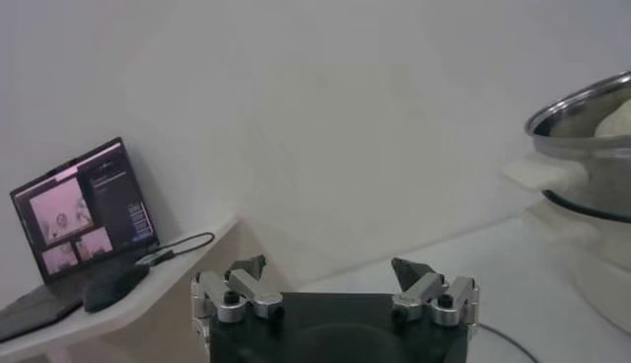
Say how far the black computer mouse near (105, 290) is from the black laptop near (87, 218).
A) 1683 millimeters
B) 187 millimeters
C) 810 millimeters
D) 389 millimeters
D
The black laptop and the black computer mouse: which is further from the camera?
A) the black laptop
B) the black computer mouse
A
